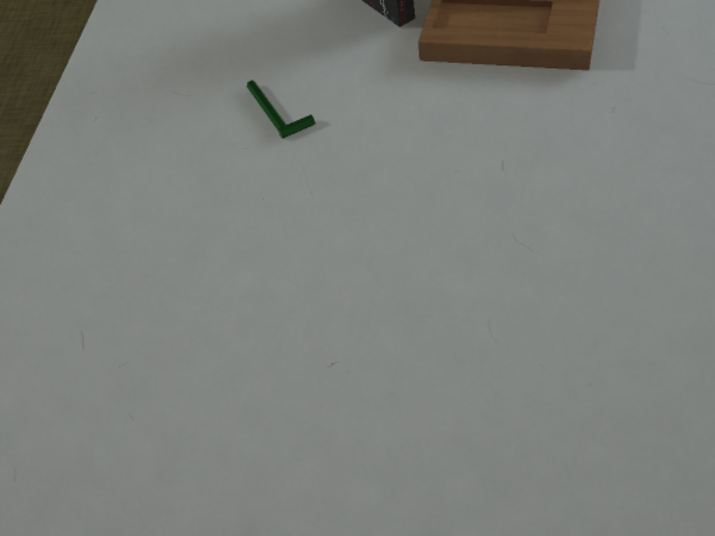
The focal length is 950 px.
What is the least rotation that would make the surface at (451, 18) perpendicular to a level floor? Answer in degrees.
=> 90°
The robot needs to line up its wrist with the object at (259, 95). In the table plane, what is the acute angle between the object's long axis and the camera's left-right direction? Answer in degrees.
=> 63°
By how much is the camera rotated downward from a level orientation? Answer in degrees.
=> 50°
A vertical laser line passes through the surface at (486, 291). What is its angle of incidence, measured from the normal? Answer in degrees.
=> 0°
